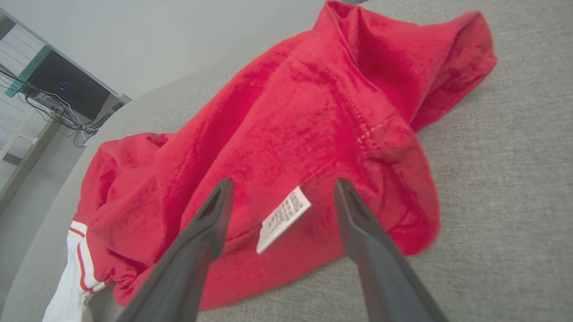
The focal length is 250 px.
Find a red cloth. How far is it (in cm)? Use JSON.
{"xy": [313, 119], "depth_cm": 10.8}
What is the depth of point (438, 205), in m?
0.098
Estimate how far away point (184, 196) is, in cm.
14.4
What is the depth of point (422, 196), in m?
0.097
